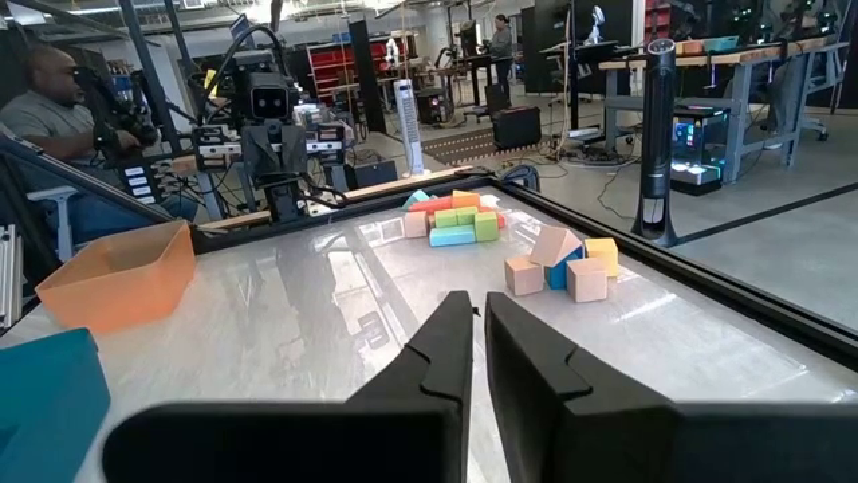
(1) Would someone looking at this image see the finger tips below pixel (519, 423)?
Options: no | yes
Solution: no
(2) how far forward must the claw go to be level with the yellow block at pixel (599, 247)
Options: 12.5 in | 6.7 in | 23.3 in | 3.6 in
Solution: 12.5 in
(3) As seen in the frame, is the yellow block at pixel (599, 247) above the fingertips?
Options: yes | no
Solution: yes
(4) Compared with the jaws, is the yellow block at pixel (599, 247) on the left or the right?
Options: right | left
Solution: right
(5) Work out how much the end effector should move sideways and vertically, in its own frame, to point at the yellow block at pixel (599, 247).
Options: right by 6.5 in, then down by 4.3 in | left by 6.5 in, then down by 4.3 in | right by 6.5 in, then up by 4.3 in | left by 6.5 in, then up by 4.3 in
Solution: right by 6.5 in, then down by 4.3 in
